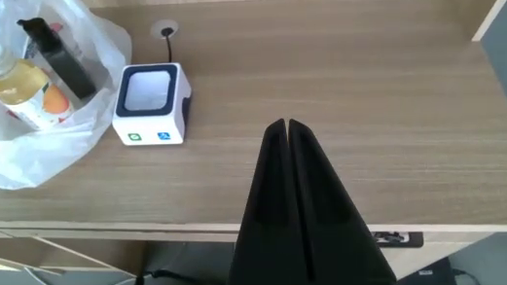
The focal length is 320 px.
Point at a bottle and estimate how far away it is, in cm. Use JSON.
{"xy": [17, 81], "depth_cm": 38.5}
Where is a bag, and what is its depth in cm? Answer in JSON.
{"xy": [12, 157], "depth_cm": 42.7}
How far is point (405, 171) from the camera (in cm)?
45.0
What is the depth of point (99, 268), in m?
1.054
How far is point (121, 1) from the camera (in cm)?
66.4
